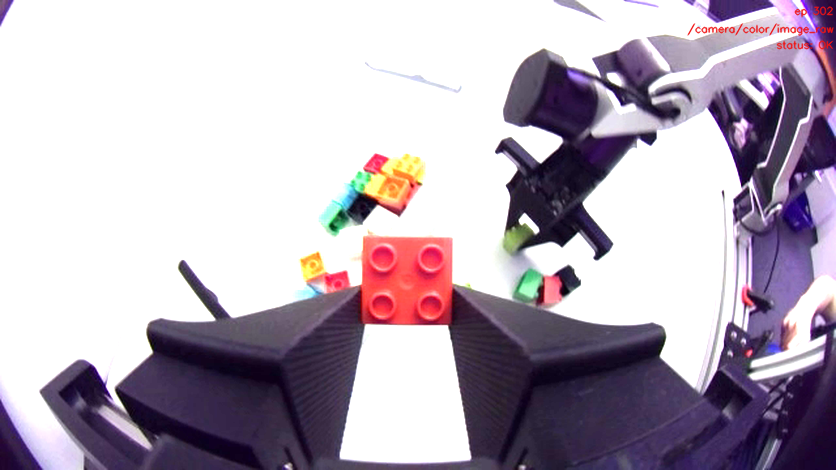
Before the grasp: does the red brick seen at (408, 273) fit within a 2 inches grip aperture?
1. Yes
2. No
1
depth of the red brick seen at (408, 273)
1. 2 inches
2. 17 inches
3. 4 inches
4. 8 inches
3
